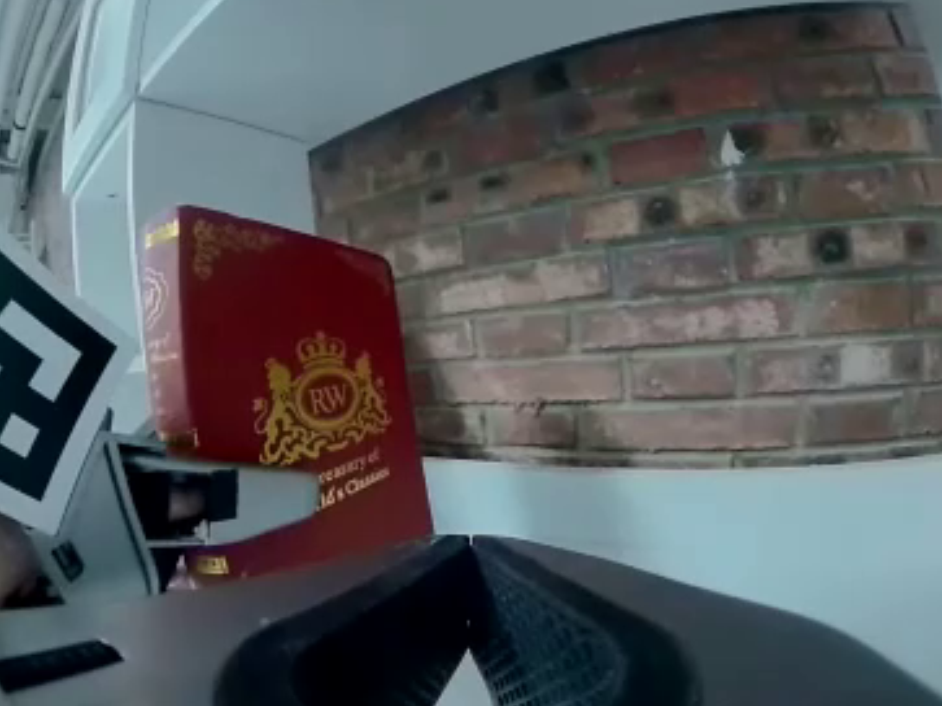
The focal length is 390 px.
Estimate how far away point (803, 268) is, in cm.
32.0
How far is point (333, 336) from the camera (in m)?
0.236
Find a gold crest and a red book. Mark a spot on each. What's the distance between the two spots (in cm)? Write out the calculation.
Gold crest: at (325, 406), depth ≈ 22.3 cm
Red book: at (273, 346), depth ≈ 19.7 cm
Gap across the image ≈ 4.0 cm
Depth gap = 22.3 − 19.7 = 2.6 cm
Distance = √(gap across the image² + depth gap²) = √(4.0² + 2.6²) = 4.8 cm
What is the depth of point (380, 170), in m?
0.518
